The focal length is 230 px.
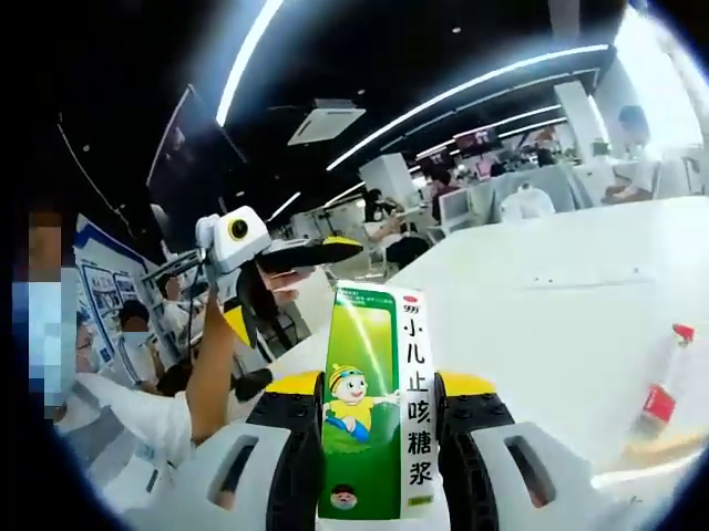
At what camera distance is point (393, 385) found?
0.317 feet

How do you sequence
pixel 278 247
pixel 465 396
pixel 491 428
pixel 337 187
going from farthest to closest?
pixel 337 187, pixel 278 247, pixel 465 396, pixel 491 428

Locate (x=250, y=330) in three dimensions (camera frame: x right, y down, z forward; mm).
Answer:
(-118, 57, 192)

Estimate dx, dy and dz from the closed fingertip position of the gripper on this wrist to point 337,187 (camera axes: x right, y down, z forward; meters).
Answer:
(-0.823, -1.709, 4.373)

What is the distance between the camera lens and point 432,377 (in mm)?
101

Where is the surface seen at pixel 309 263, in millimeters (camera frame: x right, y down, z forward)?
(-83, -7, 281)

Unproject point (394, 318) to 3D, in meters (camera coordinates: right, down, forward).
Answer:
(0.009, 0.025, 0.121)

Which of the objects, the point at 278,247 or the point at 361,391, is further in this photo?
the point at 278,247

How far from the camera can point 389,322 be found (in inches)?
4.67

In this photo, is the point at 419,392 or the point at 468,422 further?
the point at 419,392

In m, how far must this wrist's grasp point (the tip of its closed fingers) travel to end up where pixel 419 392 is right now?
0.033

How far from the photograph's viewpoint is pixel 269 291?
0.943 ft

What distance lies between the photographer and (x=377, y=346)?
0.108 m

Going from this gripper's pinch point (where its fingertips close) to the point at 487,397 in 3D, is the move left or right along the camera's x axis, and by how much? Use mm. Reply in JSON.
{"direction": "right", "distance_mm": 32}

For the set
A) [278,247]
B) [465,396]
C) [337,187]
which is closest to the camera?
[465,396]

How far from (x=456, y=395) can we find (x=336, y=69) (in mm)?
2714

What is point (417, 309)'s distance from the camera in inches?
5.00

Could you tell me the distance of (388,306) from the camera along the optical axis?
124 millimetres

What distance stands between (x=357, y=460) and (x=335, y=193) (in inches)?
189.21

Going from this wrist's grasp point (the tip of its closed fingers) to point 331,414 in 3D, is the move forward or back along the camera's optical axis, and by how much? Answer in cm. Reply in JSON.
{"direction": "back", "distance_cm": 4.4}

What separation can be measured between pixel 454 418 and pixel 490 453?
2.4cm

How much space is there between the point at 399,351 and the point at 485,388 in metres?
0.045

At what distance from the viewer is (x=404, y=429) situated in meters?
0.083

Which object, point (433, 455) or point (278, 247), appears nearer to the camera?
point (433, 455)

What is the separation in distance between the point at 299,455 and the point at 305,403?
0.087 feet

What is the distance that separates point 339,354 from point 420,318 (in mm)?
48

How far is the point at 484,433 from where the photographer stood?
5.5 centimetres
